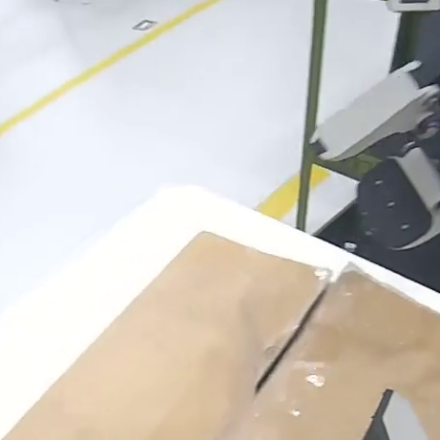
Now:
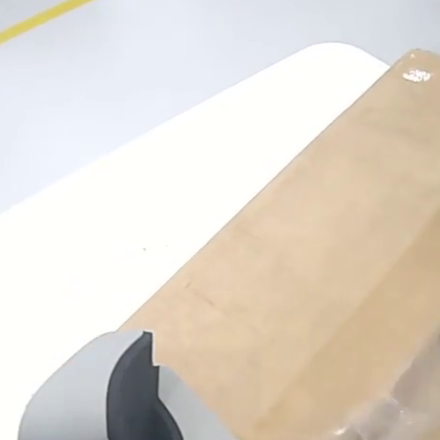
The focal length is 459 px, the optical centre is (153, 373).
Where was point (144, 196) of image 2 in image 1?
[29, 354]
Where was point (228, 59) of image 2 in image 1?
[112, 179]
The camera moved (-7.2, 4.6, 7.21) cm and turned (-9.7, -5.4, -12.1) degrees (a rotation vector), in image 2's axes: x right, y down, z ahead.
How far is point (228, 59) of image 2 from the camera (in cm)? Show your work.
Same point in image 1: (112, 179)
Lens distortion: too large to triangulate
Depth ≈ 159.9 cm
